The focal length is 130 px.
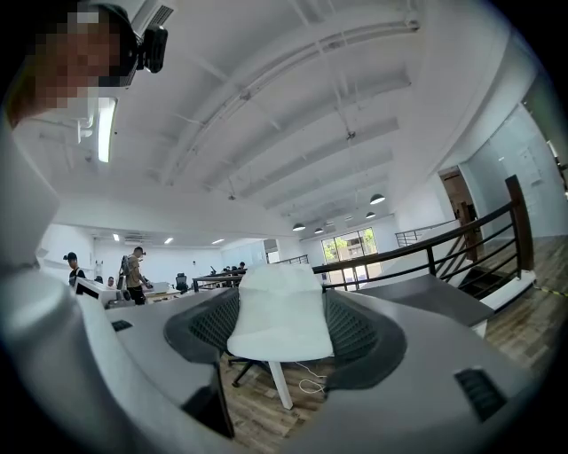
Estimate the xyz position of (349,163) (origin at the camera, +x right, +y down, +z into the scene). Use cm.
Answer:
(232.3, -222.4, 427.7)

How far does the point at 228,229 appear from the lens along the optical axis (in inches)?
181.84

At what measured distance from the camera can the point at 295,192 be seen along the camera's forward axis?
5.731 m

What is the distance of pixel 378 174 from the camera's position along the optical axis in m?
4.876

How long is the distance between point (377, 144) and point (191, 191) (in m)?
6.061

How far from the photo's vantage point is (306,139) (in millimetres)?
3106

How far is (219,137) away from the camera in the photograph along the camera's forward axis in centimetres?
244.3

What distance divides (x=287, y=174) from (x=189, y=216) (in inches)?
132.77

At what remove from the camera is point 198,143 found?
214.7 cm

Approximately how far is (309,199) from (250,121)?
14.821ft

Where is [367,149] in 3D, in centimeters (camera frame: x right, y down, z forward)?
(271.2, -247.9, 359.9)

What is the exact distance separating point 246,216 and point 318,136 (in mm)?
3886

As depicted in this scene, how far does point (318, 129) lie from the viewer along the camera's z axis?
278.9cm

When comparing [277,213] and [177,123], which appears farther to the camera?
[277,213]

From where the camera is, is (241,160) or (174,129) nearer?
(174,129)

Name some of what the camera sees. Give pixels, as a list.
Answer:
- white tissue pack [283,310]

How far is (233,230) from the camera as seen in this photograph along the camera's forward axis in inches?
188.71
